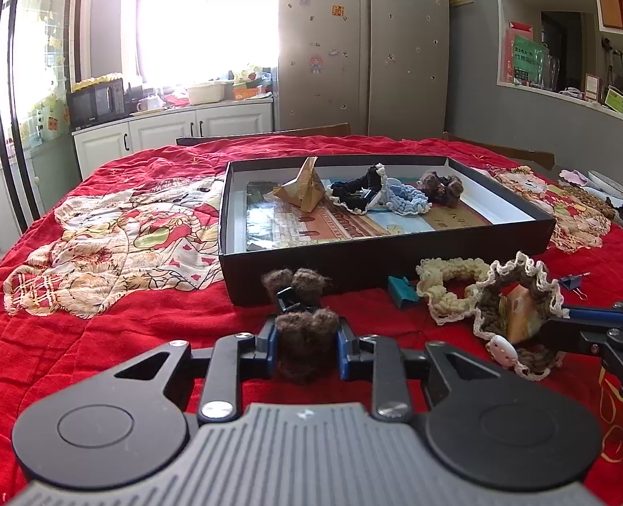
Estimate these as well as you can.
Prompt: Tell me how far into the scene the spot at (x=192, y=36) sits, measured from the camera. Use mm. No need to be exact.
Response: 1635 mm

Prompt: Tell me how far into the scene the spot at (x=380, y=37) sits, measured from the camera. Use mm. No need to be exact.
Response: 1171 mm

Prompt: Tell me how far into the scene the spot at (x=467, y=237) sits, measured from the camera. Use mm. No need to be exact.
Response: 211 mm

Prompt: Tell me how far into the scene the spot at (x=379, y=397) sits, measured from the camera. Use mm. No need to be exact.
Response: 67 mm

